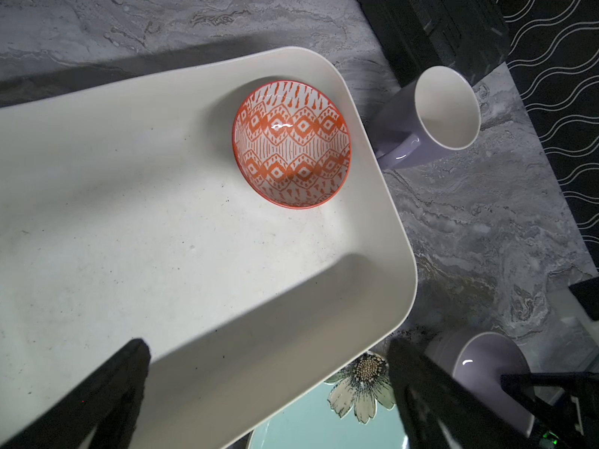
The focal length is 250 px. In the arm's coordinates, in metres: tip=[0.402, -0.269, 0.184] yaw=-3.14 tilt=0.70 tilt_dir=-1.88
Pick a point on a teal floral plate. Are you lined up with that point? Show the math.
Teal floral plate: at (316, 423)
Where the gripper would land, going straight down: (225, 298)
Error right in the image ~ 0.098 m
Error up in the image ~ -0.119 m
Image right, in the arm's axes = (cos(yaw), sin(yaw)) = (cos(-3.14), sin(-3.14)) = (-1.000, -0.002)
Image up, in the arm's axes = (-sin(yaw), cos(yaw)) = (0.002, -1.000)
Move = error right * image right + error up * image up = 0.098 * (-1.000, -0.002) + (-0.119) * (0.002, -1.000) = (-0.098, 0.119) m
New position = tip + move = (0.402, -0.269) + (-0.098, 0.119) = (0.304, -0.150) m
Distance to move = sqrt((-0.098)**2 + 0.119**2) = 0.154 m
Lined up (within 0.02 m)? 0.154 >= 0.02, so no
